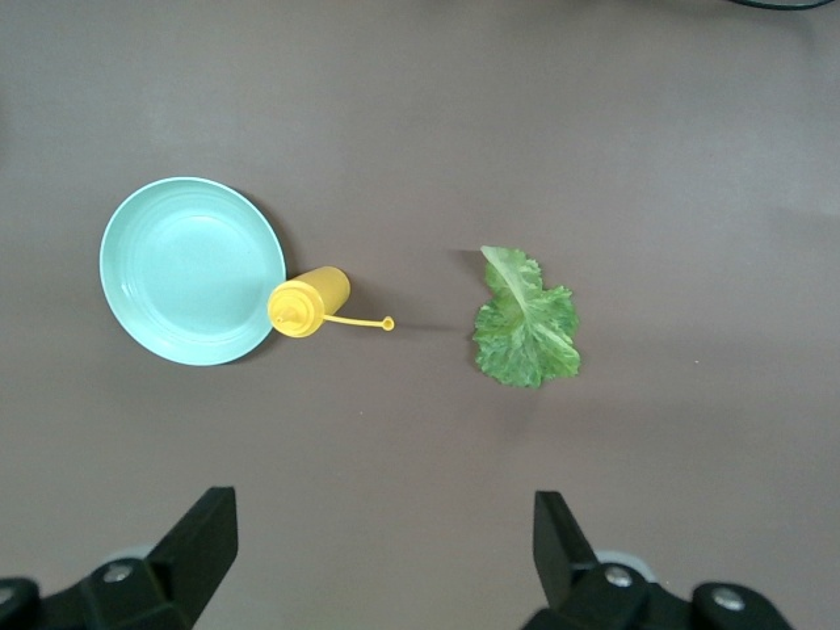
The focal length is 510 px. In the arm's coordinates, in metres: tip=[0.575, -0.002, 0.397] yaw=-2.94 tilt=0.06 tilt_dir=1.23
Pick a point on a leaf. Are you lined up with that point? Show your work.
Leaf: at (526, 327)
Going straight down, the gripper lands at: (421, 310)
Error right in the picture ≈ 0.112 m
Error up in the picture ≈ -0.016 m
Picture right, in the arm's axes = (cos(yaw), sin(yaw)) = (cos(-2.94), sin(-2.94)) = (-0.980, -0.200)
Picture up, in the arm's axes = (-sin(yaw), cos(yaw)) = (0.200, -0.980)
Move = error right × picture right + error up × picture up = 0.112 × (-0.980, -0.200) + (-0.016) × (0.200, -0.980) = (-0.113, -0.007) m
Target = tip + move = (0.575, -0.002) + (-0.113, -0.007) = (0.462, -0.009) m
Length of the move = √((-0.113)² + (-0.007)²) = 0.113 m
Lined up (within 0.02 m)? 0.113 ≥ 0.02, so no
